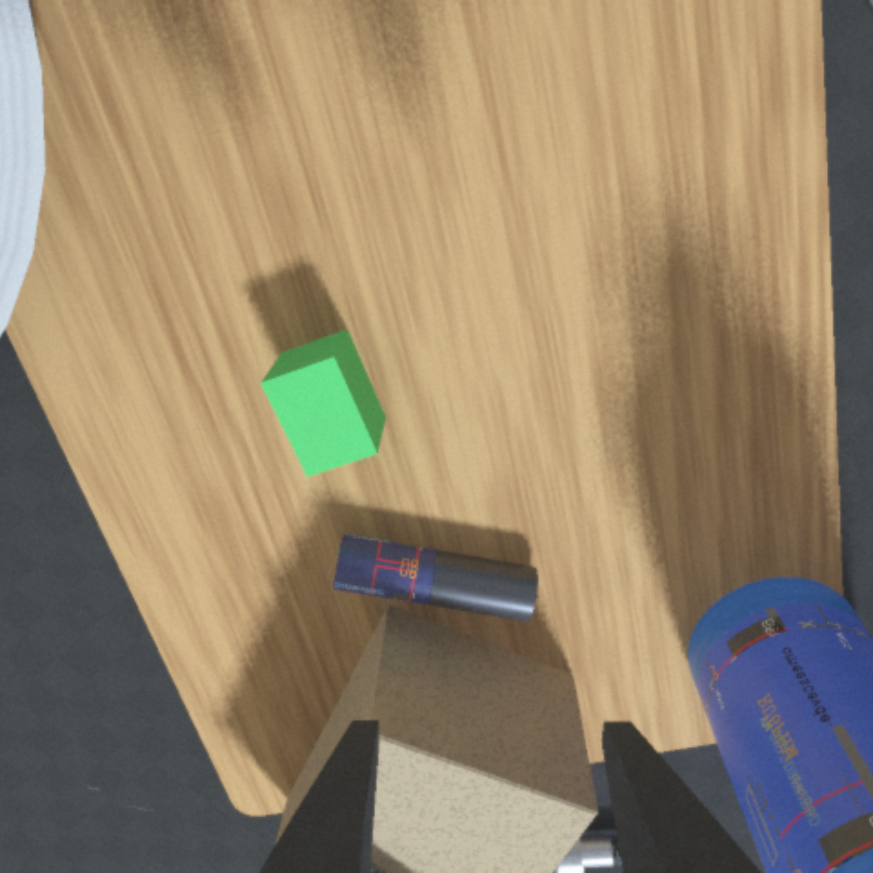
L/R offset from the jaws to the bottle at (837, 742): 9.4 centimetres right
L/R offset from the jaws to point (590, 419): 3.8 centimetres right
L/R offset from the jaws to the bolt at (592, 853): 4.8 centimetres right
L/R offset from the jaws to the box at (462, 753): 0.3 centimetres left
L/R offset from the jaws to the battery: 1.1 centimetres left
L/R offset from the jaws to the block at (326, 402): 4.0 centimetres left
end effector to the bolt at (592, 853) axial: 10.9 centimetres
